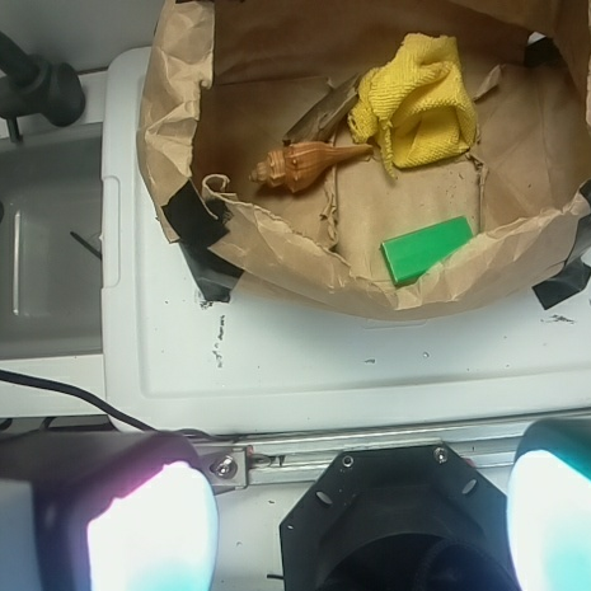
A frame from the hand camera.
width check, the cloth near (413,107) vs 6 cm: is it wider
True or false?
true

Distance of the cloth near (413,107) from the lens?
about 264 mm

